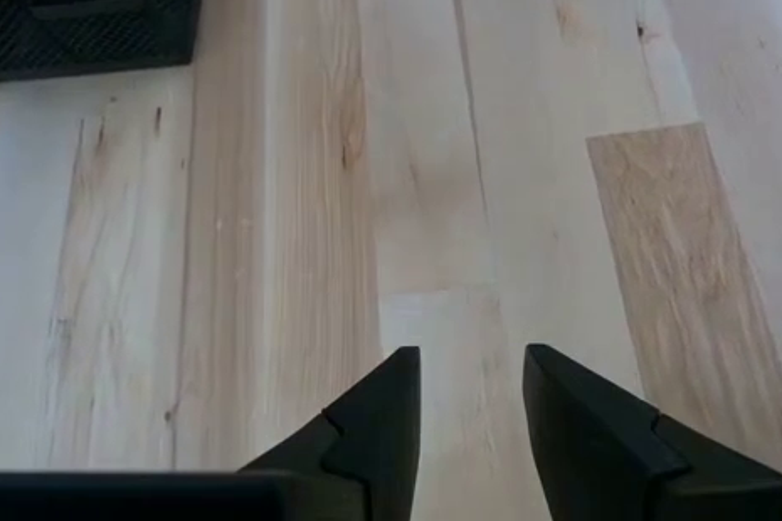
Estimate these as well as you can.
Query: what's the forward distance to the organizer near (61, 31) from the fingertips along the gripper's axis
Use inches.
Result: Close to 6in.
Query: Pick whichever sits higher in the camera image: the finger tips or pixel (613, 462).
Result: In the camera image, the finger tips appear higher than pixel (613, 462).
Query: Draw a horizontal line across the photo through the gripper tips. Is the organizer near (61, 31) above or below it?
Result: The organizer near (61, 31) appears above the gripper tips in the photo.
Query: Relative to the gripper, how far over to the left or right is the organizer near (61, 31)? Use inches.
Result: For the organizer near (61, 31): 7in to the left.
